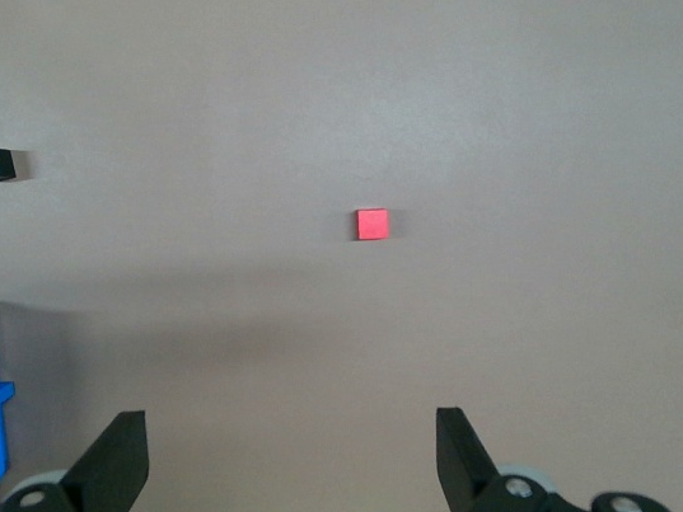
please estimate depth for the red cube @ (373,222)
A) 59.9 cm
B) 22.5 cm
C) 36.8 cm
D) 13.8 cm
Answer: A
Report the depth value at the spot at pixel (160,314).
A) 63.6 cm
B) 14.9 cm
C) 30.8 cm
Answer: A
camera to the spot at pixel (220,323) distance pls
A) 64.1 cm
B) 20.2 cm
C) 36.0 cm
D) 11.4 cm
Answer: A
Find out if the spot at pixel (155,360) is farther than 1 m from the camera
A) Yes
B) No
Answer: B
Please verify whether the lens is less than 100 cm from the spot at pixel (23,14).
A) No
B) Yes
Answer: B
